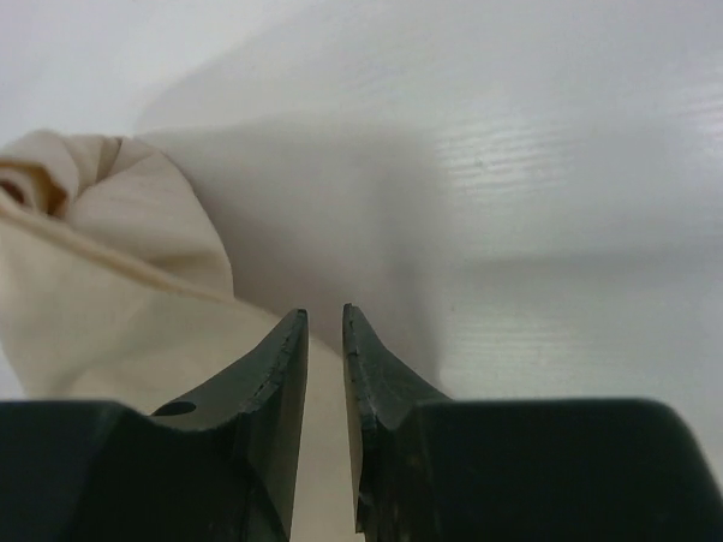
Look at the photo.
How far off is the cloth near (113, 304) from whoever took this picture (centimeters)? 14.1 cm.
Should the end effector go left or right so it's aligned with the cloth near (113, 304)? Left.
